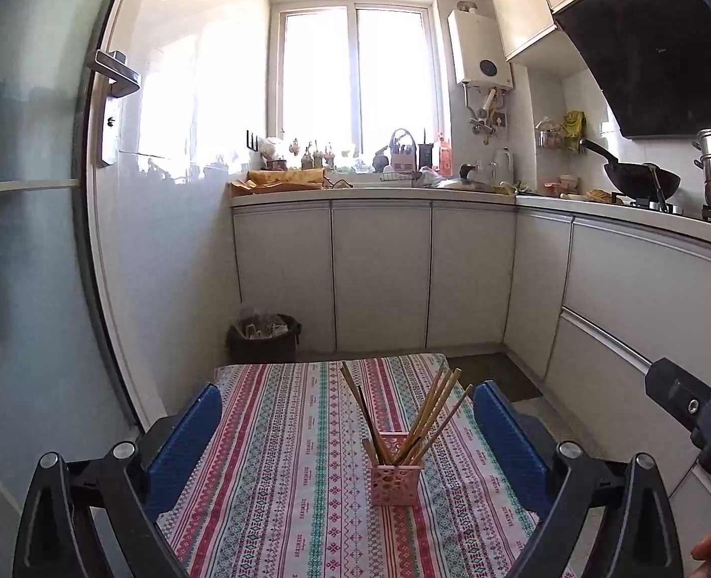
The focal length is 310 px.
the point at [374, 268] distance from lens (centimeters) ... 124
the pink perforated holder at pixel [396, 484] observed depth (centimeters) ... 37
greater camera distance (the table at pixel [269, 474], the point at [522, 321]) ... point at [522, 321]
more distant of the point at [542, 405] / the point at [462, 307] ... point at [462, 307]
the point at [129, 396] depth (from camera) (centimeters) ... 34
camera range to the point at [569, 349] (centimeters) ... 87
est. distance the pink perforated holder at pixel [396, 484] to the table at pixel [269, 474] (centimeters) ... 22
